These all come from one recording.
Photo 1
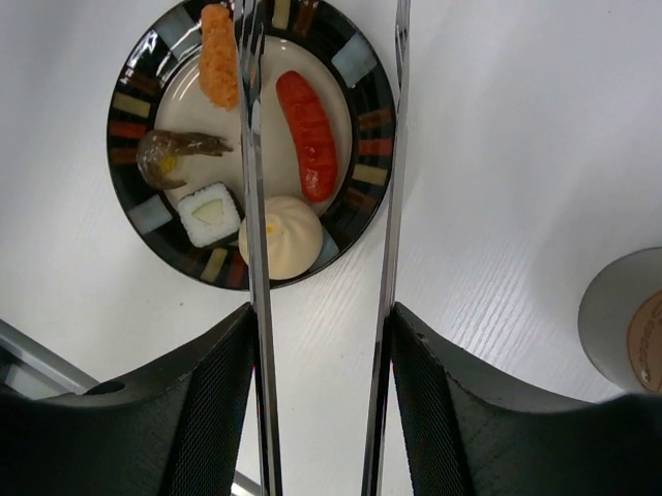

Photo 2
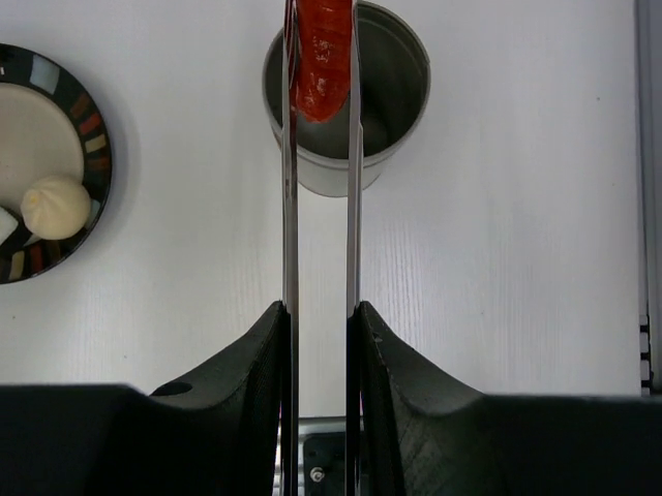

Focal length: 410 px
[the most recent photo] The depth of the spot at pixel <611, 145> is 41.5 cm.
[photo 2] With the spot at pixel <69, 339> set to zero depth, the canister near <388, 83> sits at -7.3 cm.
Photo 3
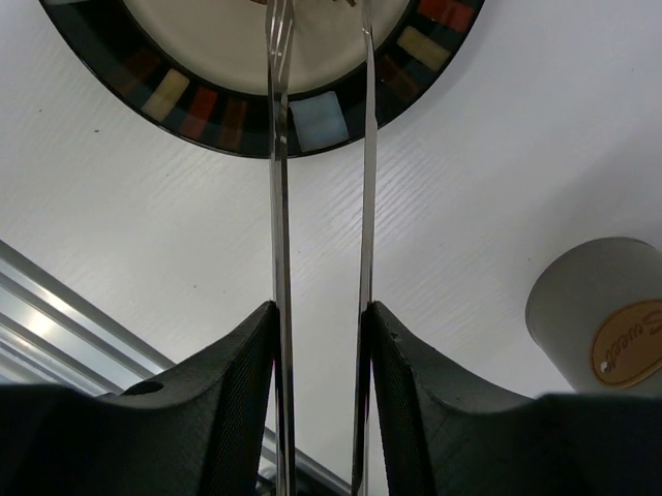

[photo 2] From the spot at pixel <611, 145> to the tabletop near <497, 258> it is 17.0 cm.
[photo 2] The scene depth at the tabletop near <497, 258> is 41.1 cm.
